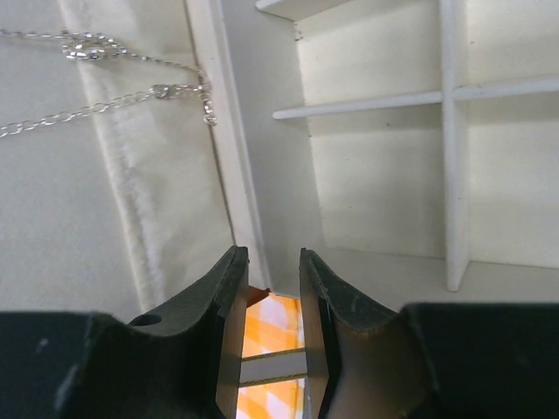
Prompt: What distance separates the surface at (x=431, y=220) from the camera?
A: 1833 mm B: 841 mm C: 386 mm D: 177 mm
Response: D

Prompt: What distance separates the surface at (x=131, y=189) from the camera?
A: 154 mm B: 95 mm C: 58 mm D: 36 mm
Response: A

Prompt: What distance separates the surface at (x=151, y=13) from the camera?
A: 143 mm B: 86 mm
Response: A

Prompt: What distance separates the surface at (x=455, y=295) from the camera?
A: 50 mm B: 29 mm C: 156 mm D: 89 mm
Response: C

